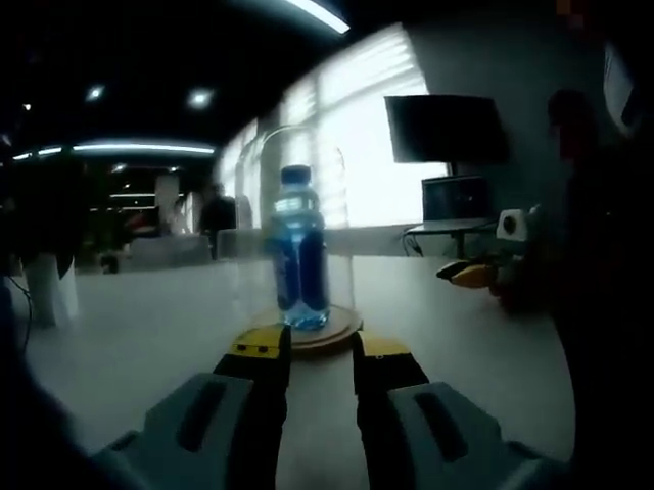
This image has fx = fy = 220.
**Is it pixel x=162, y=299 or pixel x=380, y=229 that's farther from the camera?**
pixel x=380, y=229

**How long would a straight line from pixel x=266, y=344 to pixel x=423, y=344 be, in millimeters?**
203 mm

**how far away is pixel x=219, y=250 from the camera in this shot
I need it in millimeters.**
1035 mm

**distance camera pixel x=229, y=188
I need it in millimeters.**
3551 mm

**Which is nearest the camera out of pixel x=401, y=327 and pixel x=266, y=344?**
pixel x=266, y=344

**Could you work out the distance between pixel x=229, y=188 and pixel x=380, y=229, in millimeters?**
3108 mm

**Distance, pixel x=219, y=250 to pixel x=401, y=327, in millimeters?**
1034 mm

